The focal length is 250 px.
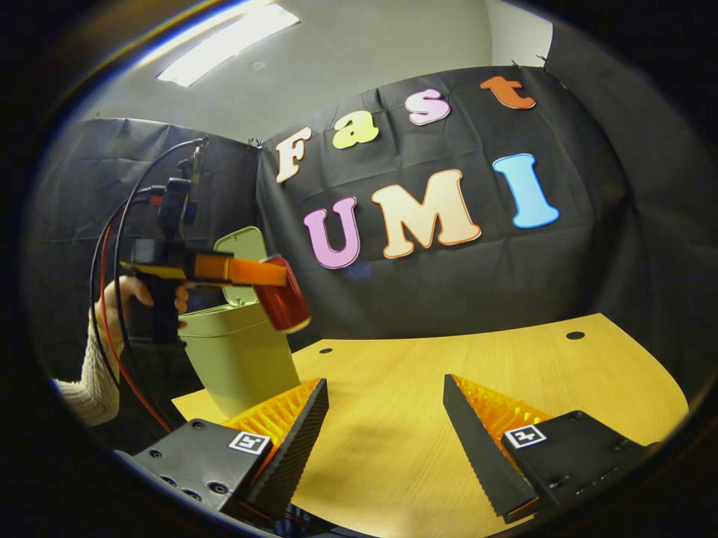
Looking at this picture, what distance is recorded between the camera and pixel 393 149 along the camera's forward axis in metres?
0.864

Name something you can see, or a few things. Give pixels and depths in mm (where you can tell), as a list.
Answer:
- lit strip light [227, 43]
- wooden table [488, 373]: 407 mm
- pale ceiling [368, 45]

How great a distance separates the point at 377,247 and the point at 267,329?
0.573m

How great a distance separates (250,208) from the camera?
4.120ft

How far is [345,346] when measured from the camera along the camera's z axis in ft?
2.847

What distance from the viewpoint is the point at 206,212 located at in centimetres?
103.9

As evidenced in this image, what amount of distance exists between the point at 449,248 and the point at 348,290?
0.435m

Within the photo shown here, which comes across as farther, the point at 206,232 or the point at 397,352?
the point at 206,232

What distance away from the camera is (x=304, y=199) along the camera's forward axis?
111.2cm

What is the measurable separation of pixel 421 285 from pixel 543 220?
48.0cm

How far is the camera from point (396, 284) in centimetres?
86.2

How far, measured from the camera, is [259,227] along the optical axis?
1.263 metres

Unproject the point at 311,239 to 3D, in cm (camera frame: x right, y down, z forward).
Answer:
(-21.0, -15.2, 107.4)

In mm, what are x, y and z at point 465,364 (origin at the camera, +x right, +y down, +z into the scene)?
(244, 245, 487)

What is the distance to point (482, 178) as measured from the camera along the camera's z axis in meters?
0.690

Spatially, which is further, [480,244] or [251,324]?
[480,244]

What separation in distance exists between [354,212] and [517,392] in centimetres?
85.8

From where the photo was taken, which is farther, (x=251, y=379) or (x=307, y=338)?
(x=307, y=338)
